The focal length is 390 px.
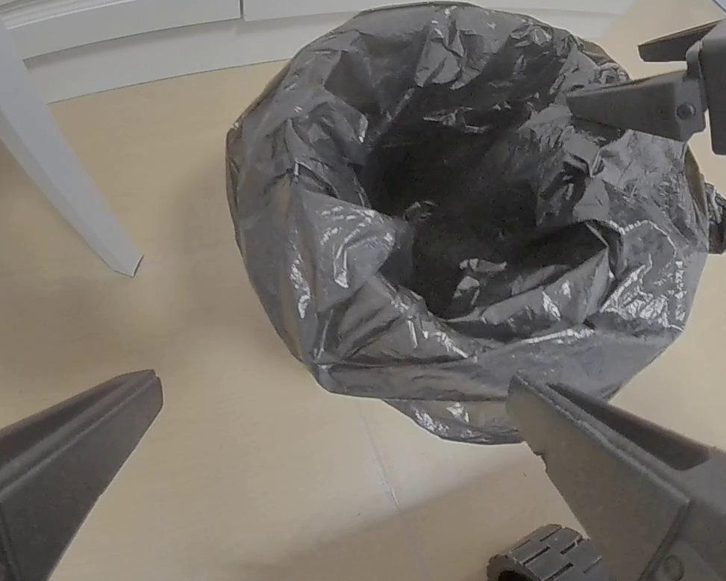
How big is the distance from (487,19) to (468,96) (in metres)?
0.05

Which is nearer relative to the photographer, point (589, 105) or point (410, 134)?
point (589, 105)

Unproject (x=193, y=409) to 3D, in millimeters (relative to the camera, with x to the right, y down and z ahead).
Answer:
(-143, 108, 321)

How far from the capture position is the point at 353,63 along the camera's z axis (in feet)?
0.54

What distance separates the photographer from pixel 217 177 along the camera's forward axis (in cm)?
39.4

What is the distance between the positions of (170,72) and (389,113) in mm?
379

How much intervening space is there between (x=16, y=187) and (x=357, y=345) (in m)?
0.46

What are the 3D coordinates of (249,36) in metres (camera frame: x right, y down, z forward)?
(-0.144, -0.315, 0.404)

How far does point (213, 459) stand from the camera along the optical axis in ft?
1.02

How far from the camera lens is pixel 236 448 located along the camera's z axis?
1.048 feet

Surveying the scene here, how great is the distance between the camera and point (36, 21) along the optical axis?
10.01 inches

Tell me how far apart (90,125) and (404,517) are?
21.26 inches

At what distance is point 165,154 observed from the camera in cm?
38.7

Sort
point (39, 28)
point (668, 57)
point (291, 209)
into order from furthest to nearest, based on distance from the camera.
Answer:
point (39, 28) → point (668, 57) → point (291, 209)

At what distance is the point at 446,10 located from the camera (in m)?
0.19

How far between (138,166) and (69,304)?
170 mm

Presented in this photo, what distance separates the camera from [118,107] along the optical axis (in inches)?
15.40

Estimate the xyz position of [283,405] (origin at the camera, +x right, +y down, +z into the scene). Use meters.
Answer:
(-0.068, 0.102, 0.339)

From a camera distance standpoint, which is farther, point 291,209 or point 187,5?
point 187,5

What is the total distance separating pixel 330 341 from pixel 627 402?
0.43 meters

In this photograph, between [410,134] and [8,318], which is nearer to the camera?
[410,134]

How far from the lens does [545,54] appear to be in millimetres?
209

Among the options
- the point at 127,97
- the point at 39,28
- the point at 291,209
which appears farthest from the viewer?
the point at 127,97
